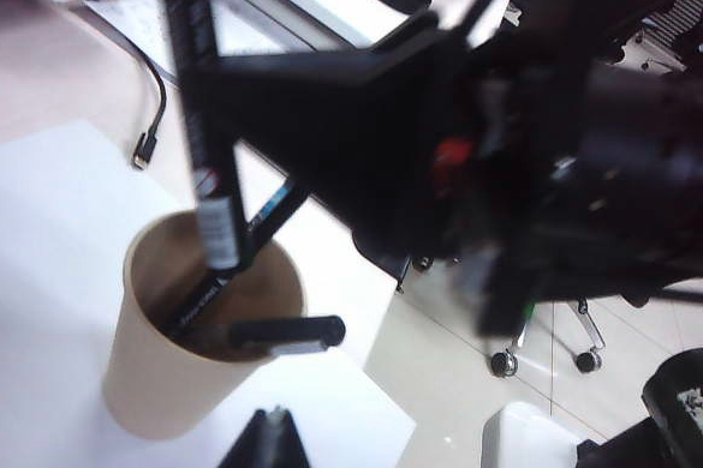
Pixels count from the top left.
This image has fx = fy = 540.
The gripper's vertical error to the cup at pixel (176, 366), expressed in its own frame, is 0.065 metres down.
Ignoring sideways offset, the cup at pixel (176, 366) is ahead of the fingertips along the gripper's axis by 0.079 metres.
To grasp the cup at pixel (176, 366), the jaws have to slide left.
